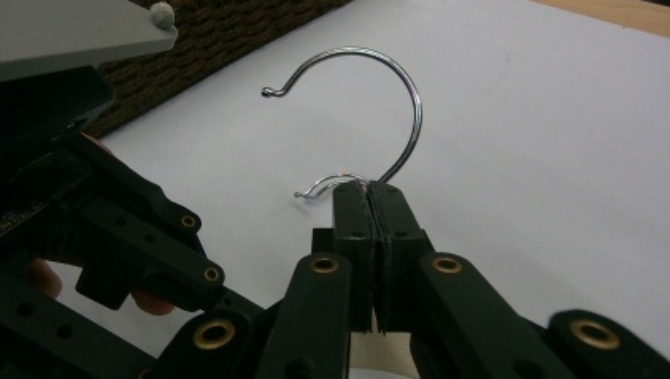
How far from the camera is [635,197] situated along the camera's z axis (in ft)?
0.653

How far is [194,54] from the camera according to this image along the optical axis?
297 millimetres

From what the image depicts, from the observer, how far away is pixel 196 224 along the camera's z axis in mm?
119

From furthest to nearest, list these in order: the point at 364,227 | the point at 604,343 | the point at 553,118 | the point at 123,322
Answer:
1. the point at 553,118
2. the point at 123,322
3. the point at 364,227
4. the point at 604,343

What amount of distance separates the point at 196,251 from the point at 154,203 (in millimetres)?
22

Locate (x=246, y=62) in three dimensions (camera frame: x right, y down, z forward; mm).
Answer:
(-85, -122, 331)

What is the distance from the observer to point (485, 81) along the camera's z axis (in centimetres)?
27.4

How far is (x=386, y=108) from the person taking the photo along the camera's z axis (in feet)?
0.887

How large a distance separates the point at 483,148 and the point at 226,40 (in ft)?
0.781

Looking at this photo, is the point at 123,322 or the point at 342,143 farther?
the point at 342,143

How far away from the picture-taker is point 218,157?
0.855 ft

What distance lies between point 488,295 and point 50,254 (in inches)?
5.15

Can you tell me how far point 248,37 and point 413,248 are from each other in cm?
30.7

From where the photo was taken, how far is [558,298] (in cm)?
17.2

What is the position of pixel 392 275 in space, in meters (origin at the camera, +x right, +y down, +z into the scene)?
(0.013, 0.019, 0.077)

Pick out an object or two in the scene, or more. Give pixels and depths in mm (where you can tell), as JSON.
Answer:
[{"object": "wicker basket", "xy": [227, 29], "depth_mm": 305}, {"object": "chrome hanger hook", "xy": [418, 105]}, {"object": "white table sheet", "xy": [546, 148], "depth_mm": 228}]

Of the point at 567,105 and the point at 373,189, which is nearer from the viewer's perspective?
the point at 373,189

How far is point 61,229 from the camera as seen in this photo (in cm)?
10.8
